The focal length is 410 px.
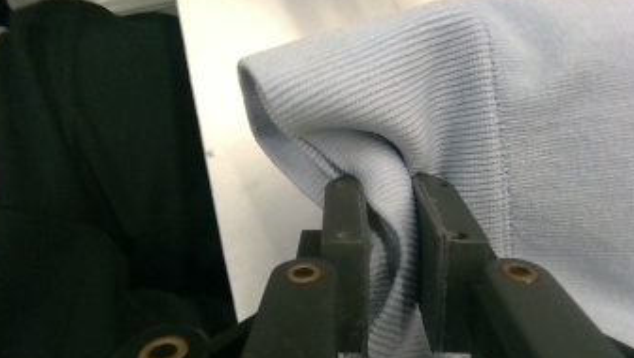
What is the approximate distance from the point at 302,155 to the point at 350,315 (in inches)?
2.01

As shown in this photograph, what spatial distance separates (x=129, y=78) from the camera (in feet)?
0.95

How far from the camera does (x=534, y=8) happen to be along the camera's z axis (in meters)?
0.12

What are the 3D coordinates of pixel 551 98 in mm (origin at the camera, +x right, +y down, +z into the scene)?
(66, -23, 110)

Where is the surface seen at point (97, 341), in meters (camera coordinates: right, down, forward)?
(-0.116, 0.087, 0.225)

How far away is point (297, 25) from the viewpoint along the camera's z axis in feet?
0.68

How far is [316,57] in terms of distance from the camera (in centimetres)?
9.4

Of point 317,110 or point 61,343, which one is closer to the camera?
point 317,110

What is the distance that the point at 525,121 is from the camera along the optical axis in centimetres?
10.8

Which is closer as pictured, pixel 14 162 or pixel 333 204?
pixel 333 204

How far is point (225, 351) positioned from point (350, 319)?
2.2 centimetres

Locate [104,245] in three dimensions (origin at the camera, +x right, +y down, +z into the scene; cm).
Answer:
(-12.8, 4.1, 25.8)

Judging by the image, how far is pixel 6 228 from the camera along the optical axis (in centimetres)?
23.3

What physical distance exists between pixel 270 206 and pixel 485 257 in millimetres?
101

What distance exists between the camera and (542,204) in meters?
0.11

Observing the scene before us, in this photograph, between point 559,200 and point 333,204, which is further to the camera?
point 559,200

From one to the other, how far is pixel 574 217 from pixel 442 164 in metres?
0.04

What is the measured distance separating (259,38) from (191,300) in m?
0.17

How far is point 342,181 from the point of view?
10.0 cm

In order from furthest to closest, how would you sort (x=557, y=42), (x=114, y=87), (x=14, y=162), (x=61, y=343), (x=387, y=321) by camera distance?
(x=114, y=87)
(x=14, y=162)
(x=61, y=343)
(x=557, y=42)
(x=387, y=321)

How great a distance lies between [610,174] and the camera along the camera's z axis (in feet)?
0.38

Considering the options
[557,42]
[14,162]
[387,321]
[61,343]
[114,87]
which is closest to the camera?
[387,321]

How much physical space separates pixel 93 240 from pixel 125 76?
112mm
